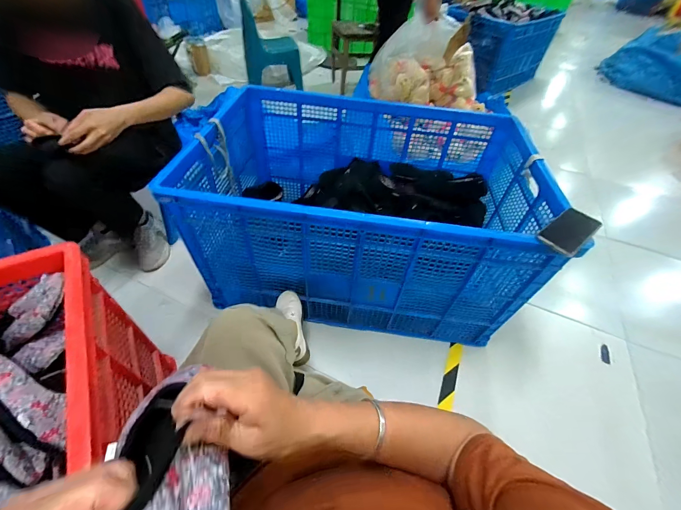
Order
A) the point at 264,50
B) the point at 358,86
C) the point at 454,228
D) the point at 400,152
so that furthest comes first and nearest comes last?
the point at 264,50 → the point at 358,86 → the point at 400,152 → the point at 454,228

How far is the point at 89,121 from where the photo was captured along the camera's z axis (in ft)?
2.556

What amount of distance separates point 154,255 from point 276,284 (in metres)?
0.635

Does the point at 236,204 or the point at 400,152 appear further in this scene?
the point at 400,152

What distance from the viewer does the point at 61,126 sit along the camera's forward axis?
0.797 meters

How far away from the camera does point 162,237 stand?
4.145 ft

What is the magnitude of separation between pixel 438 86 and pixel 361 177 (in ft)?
4.682

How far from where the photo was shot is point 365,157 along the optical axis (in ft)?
4.291

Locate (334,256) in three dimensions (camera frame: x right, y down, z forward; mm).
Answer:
(-15, 3, 812)

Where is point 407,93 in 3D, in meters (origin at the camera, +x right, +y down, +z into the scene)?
(0.399, -0.965, 1.758)

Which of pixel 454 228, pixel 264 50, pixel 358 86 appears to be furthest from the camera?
pixel 264 50

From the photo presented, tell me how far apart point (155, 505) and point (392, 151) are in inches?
51.54

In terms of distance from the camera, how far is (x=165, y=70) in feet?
3.412

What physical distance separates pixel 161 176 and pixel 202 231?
16.3cm

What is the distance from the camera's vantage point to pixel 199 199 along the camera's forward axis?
0.706m

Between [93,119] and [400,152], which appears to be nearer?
[93,119]

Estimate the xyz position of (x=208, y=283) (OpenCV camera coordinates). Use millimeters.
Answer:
(-434, 94, 972)

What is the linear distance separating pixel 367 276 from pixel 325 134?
740 millimetres

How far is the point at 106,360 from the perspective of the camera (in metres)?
0.499

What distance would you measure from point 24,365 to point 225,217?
441 millimetres

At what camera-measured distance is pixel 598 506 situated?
21.7 cm

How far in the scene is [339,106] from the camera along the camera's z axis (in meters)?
1.194

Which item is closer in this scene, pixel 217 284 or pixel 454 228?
pixel 454 228
